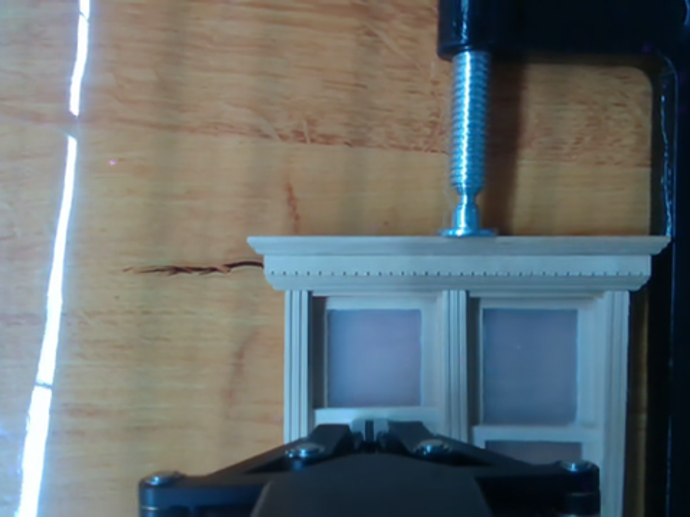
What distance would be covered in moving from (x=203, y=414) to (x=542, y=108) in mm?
191

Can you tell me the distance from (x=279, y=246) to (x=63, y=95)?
11.3 cm

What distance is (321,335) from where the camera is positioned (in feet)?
0.88

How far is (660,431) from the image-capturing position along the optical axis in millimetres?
260

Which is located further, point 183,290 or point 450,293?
point 183,290

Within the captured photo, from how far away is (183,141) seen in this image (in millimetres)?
275

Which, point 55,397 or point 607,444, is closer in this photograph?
point 607,444

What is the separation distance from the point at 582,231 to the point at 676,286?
4.2 cm

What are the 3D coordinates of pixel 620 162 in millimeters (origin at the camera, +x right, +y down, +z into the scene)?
(115, -40, 265)

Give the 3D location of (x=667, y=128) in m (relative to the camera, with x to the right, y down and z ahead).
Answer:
(0.129, -0.052, 0.254)

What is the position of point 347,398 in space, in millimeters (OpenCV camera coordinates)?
(1, 58, 270)

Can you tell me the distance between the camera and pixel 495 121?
0.27 metres

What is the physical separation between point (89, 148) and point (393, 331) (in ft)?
0.48

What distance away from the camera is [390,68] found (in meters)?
0.27

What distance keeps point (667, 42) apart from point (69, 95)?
24.2 centimetres

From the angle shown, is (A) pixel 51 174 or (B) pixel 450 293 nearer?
(B) pixel 450 293

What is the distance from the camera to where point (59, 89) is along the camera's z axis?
27.6 centimetres

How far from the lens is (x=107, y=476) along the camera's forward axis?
281 millimetres

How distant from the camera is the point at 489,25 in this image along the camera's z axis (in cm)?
24.1

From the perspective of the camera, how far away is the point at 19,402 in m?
0.28

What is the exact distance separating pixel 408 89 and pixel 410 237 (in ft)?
0.21
